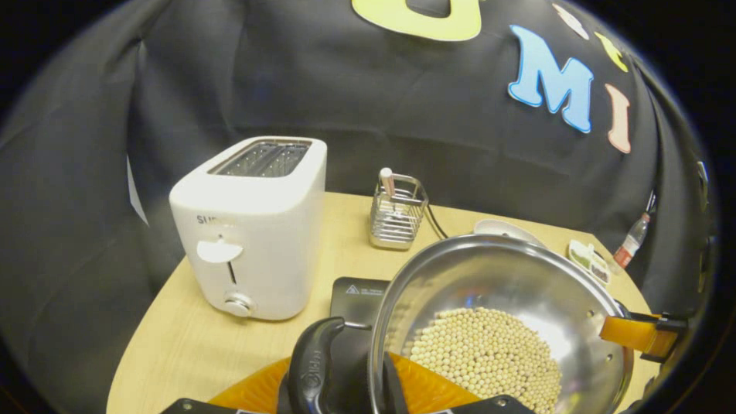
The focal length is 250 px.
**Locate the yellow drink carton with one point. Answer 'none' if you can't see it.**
none

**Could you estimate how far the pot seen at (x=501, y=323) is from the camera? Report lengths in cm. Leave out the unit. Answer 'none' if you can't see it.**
21.3

